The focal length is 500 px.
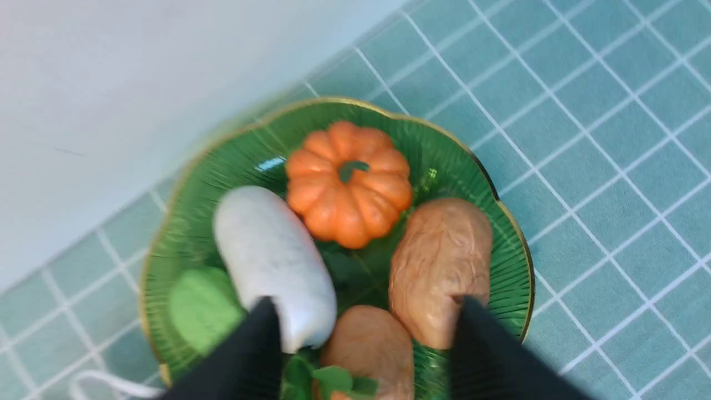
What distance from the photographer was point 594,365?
13.66 inches

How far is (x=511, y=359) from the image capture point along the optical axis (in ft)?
0.283

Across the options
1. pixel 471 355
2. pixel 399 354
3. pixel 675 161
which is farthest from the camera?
pixel 675 161

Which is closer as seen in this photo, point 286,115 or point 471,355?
point 471,355

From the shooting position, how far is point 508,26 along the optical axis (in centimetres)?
43.1

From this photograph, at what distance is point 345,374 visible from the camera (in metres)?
0.267

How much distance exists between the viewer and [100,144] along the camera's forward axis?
0.337 meters

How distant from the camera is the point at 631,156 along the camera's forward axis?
0.392 m

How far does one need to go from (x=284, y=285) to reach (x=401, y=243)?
0.085 m

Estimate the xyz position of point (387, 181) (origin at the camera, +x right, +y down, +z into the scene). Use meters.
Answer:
(0.020, -0.016, 0.326)

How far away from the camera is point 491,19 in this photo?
1.423ft

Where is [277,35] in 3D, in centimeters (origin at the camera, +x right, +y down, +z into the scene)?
(-5.6, -11.9, 35.1)

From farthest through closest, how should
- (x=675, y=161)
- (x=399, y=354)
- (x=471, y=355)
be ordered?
(x=675, y=161) → (x=399, y=354) → (x=471, y=355)

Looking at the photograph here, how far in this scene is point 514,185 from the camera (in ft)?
1.272

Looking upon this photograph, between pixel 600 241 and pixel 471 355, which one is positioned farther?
pixel 600 241

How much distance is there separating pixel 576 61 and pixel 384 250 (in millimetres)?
229

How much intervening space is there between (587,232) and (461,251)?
0.134m

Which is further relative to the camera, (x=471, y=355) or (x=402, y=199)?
(x=402, y=199)

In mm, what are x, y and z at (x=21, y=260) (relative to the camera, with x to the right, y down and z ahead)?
(-236, 38, 354)

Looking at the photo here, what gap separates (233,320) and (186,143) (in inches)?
6.21

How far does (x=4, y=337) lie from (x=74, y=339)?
5.3cm

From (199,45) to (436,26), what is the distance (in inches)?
8.35

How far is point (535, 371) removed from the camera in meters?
0.082
